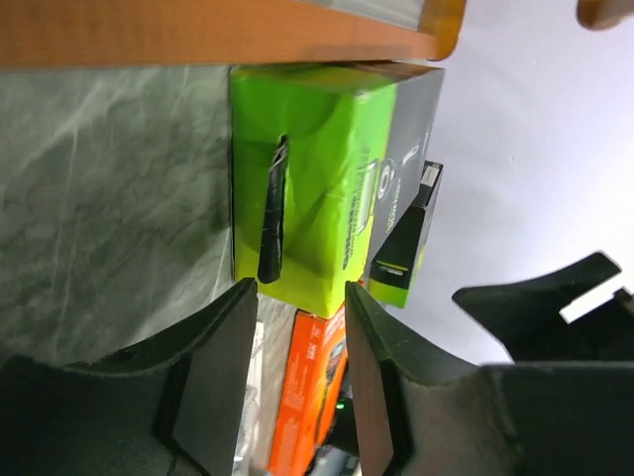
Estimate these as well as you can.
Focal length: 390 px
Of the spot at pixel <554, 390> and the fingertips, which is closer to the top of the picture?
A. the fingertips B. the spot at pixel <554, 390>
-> A
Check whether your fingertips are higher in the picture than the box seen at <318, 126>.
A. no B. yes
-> A
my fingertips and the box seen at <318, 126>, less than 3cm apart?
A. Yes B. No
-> B
